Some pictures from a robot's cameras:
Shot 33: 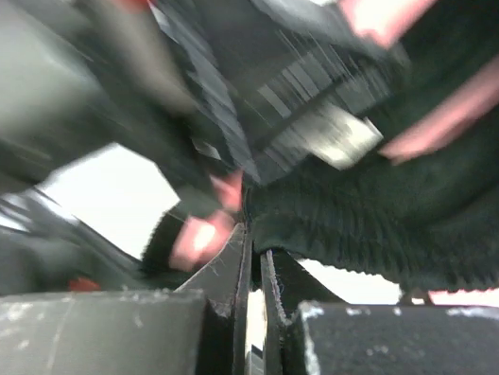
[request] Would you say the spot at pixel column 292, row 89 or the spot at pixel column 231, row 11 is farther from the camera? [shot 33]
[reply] spot at pixel column 292, row 89
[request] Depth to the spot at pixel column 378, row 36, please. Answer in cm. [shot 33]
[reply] 14.4
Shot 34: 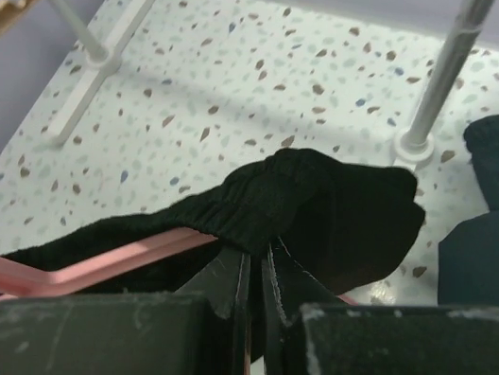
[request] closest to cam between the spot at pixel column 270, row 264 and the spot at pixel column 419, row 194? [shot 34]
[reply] spot at pixel column 270, row 264
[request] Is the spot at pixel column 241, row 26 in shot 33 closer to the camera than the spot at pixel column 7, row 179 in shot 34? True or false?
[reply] true
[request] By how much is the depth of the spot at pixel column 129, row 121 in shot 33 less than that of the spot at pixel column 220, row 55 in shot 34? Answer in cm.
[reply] 56.4
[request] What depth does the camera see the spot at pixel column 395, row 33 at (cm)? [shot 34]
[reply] 60.3
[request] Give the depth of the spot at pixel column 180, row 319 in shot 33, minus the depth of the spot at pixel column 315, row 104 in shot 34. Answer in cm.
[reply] -55.3
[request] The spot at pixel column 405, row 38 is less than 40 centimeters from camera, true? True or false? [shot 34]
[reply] false
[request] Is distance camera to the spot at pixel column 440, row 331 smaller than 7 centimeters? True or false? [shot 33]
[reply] true
